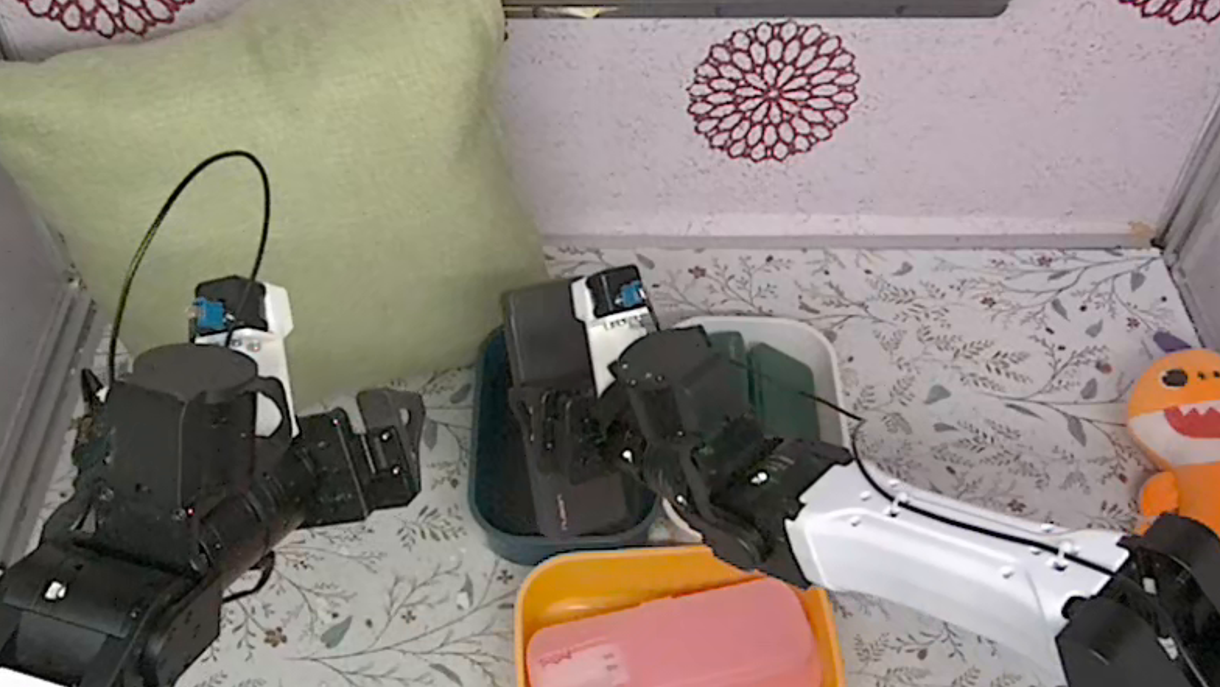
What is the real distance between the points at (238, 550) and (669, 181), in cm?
77.1
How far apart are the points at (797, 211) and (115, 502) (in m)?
0.898
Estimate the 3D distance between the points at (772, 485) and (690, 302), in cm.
53.7
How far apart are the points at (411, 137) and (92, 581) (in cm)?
48.5
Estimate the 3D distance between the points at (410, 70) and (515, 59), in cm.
27.3
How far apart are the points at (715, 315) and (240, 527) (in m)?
0.690
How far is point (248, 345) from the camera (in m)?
0.638
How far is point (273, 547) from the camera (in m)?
0.602
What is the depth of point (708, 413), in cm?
68.5
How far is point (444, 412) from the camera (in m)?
1.106
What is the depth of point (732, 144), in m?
1.205
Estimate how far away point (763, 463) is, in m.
0.698
